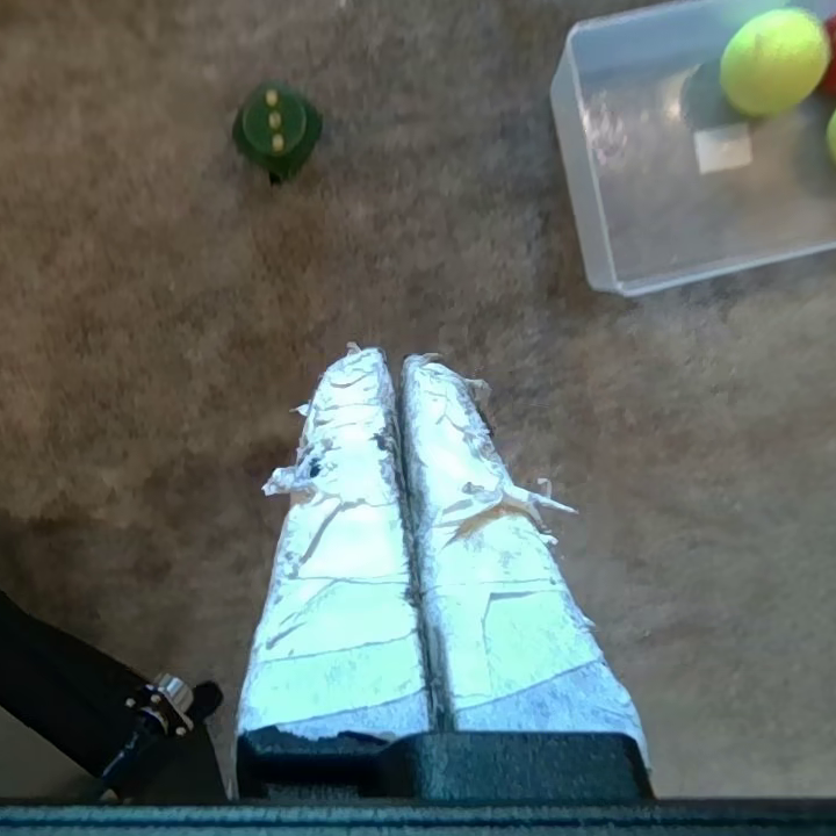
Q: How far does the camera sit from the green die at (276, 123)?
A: 20.5 inches
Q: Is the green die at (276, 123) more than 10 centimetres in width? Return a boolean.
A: false
